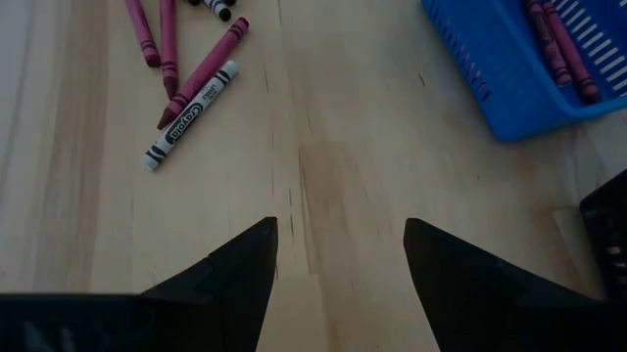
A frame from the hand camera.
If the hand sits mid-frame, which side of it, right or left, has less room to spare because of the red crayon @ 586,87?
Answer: right
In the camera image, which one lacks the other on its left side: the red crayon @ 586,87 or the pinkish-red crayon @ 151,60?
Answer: the pinkish-red crayon
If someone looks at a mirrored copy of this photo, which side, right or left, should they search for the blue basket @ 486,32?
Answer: left
